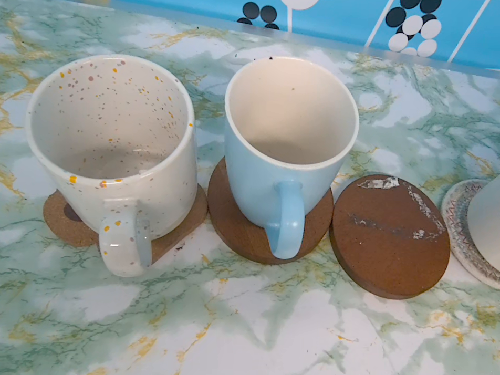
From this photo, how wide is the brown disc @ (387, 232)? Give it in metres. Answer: 0.107 metres
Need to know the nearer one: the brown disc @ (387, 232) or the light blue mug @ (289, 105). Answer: the light blue mug
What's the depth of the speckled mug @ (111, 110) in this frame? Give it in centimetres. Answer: 25.0 centimetres
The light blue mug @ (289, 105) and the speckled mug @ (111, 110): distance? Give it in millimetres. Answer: 127 millimetres
